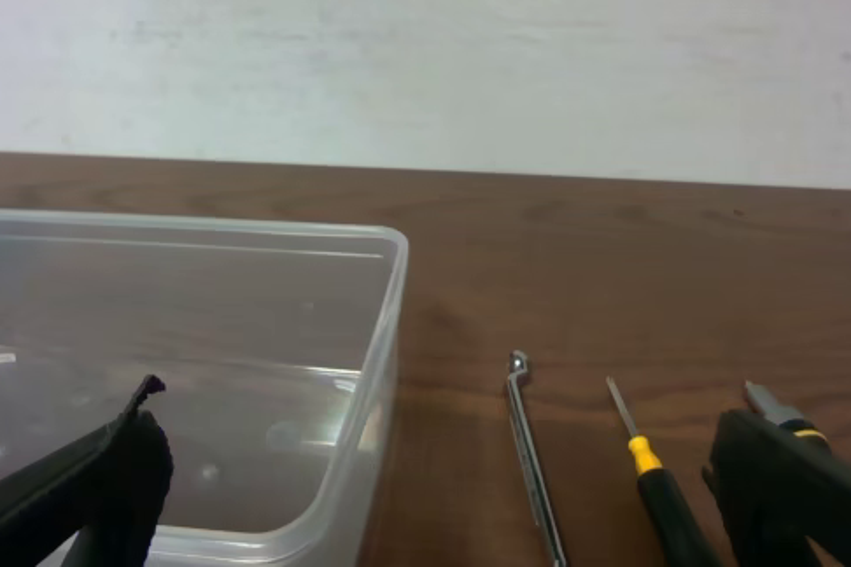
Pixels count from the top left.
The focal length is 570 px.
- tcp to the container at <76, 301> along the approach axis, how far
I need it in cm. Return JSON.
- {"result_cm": 23.8}
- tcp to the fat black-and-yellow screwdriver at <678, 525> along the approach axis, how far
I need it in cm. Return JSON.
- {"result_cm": 10.5}
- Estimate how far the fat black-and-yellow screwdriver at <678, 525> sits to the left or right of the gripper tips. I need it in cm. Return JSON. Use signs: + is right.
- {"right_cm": 10.7}
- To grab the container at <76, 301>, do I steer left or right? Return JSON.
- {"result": "left"}
